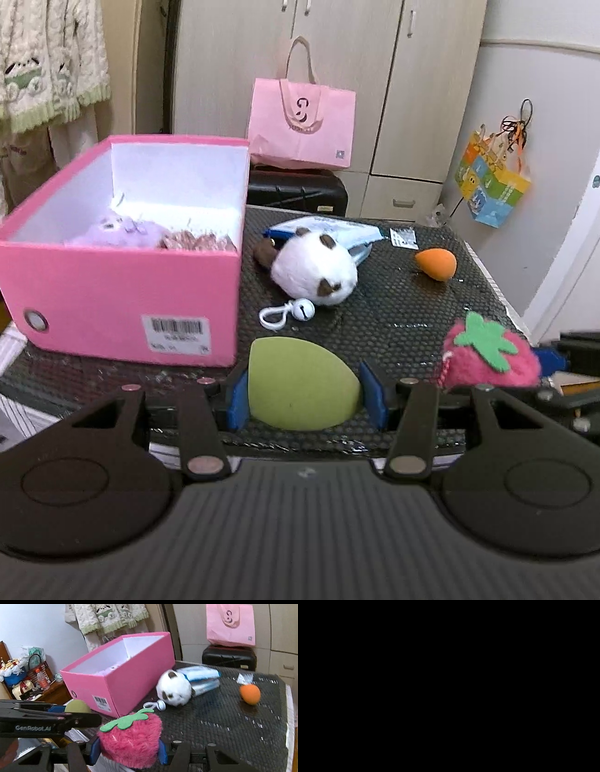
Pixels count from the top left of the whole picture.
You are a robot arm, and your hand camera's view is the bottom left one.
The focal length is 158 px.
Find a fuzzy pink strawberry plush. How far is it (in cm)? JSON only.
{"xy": [130, 740], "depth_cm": 11.7}
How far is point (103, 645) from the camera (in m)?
0.51
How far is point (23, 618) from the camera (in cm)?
105.6
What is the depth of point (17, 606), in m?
0.97
